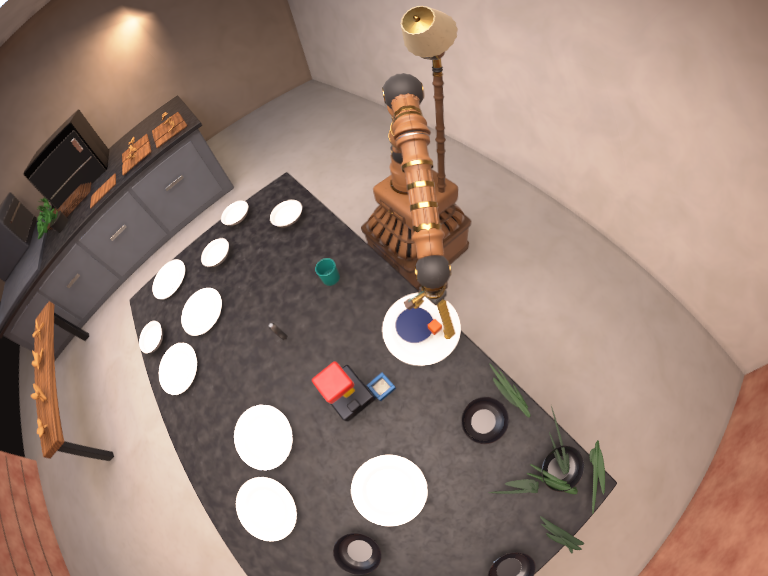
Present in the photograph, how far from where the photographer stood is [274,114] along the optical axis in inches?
151.73

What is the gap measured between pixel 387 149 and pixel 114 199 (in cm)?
275.5

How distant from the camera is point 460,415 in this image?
3.421 ft

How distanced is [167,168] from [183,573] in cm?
343.8

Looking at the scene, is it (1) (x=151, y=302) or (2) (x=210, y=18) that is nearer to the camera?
(1) (x=151, y=302)

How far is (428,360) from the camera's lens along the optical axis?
1145 millimetres

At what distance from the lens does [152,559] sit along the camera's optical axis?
4.497ft

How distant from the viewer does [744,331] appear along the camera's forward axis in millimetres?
1275

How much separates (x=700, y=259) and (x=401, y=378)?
2.234 m

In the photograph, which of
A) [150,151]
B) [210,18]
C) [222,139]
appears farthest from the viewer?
[222,139]

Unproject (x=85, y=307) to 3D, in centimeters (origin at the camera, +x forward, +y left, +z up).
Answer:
(248.8, 333.8, -21.8)

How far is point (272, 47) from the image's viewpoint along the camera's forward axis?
3.515m

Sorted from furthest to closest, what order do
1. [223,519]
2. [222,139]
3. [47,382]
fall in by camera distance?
1. [222,139]
2. [47,382]
3. [223,519]

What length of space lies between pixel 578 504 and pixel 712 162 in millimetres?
1939

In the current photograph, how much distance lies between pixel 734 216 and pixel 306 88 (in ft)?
17.087

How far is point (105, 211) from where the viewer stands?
2.179 meters

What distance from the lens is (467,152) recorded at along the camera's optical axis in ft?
9.348

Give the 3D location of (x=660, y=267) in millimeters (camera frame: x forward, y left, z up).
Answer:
(1833, -2137, 158)

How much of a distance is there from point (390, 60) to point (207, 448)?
11.756 ft

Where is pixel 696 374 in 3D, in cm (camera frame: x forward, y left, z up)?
(151.0, -231.5, -64.1)

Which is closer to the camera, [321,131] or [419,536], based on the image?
[419,536]

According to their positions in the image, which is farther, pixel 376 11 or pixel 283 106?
pixel 283 106

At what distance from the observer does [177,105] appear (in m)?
2.817
